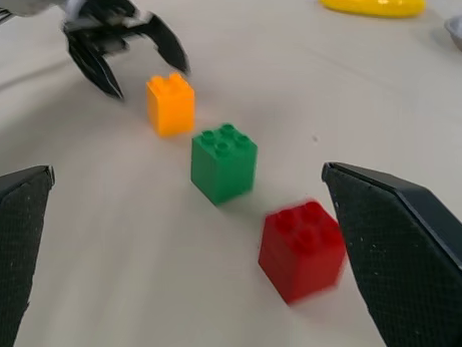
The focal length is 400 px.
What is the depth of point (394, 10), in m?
0.56
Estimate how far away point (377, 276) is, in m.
0.08
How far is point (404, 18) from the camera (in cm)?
56.4
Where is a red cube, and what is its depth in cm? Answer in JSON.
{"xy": [303, 251], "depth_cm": 18.1}
